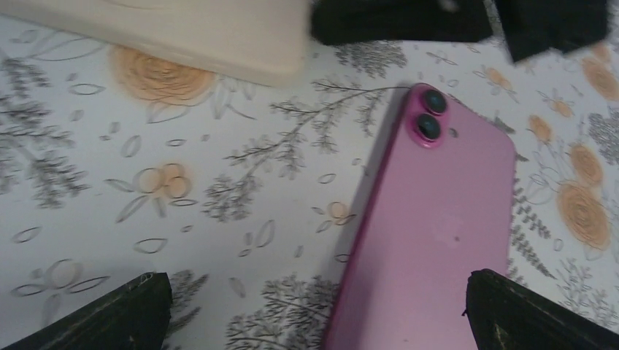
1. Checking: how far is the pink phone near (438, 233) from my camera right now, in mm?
About 138 mm from the camera.
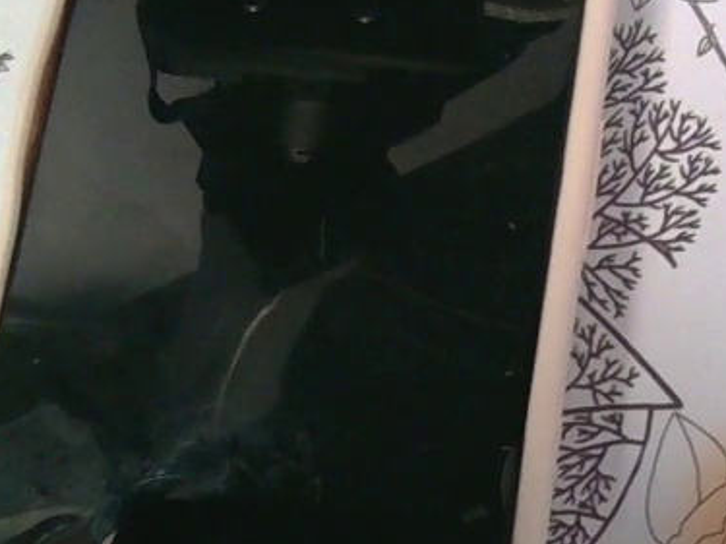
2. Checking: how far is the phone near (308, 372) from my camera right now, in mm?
About 106 mm from the camera.
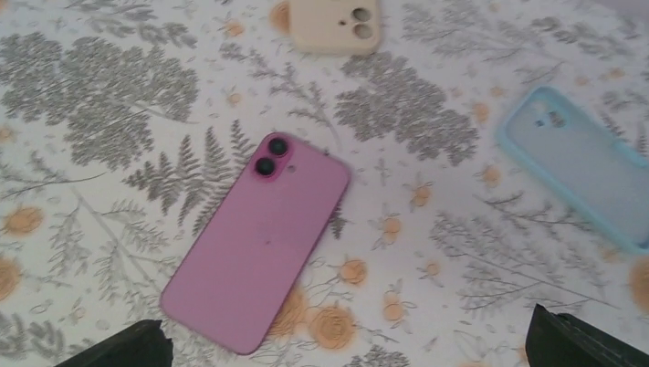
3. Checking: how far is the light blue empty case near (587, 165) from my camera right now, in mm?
About 316 mm from the camera.
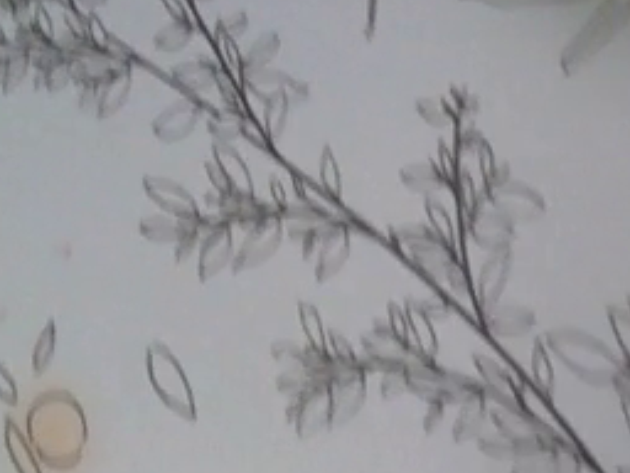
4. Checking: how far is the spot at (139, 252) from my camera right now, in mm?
About 113 mm from the camera.
